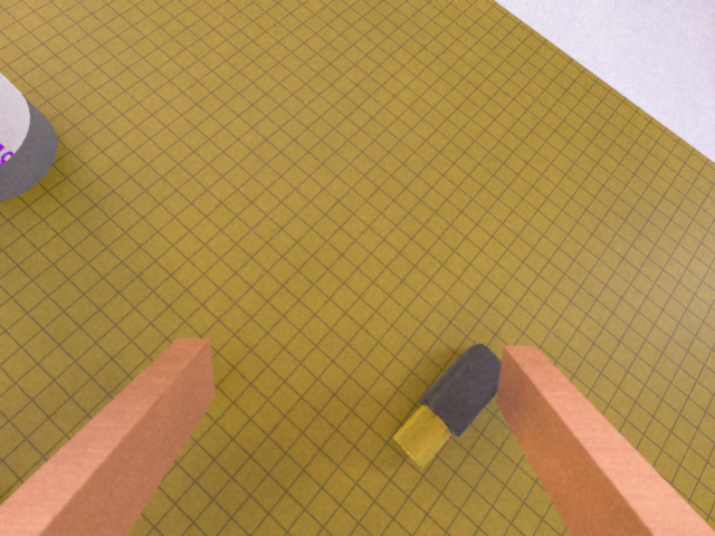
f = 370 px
To line the gripper up with the plug at [451, 403], it should move 1.2 inches right and 0.6 inches down.
With respect to the fingers, the spot at [673, 393] is located on the right.
The spot at [221, 200] sits 3.3 inches from the gripper's fingertips.
Measured in the wrist cam image, the spot at [425, 409]'s vertical distance from the end effector's aim line is 0.7 inches down.
From the lens, the plug at [451, 403] is about 4.8 inches away.
The spot at [673, 393] lies at roughly 5.7 inches from the camera.
